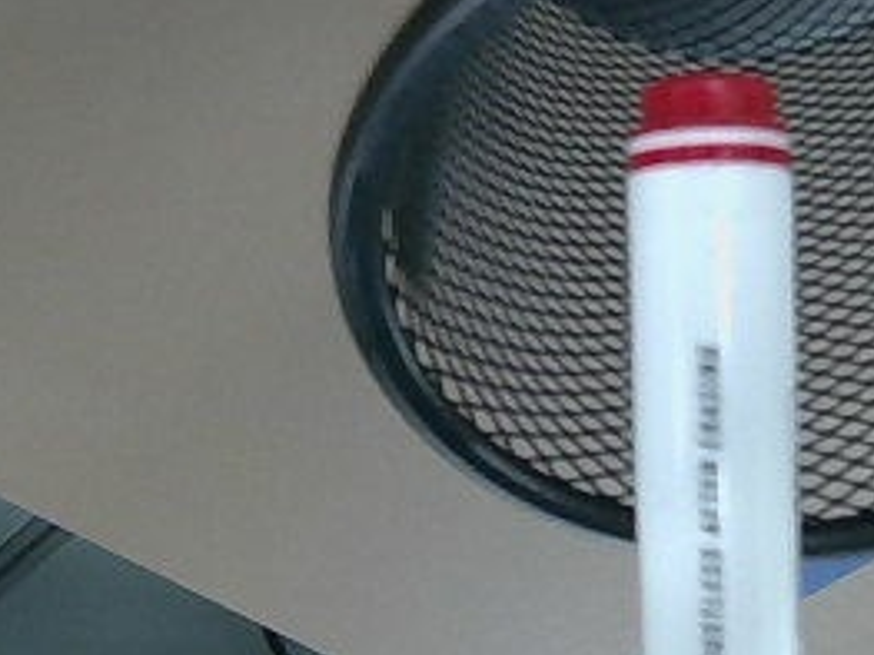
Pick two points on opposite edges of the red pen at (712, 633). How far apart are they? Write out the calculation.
True size ≈ 1.2 cm
Endpoints: (643, 635), (800, 632)
Size in the image = √((800 - 643)² + (635 - 632)²) = 157 px
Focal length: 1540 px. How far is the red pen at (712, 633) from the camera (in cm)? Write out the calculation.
Depth = focal length × true size / size in the image = 1540 × 1.2 / 157 = 11.8 cm
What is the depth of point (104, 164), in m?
0.279
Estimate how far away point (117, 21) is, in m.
0.256
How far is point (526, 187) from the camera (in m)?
0.201
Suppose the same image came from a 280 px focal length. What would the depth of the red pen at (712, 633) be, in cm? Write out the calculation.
Depth = focal length × true size / size in the image = 280 × 1.2 / 157 = 2.1 cm
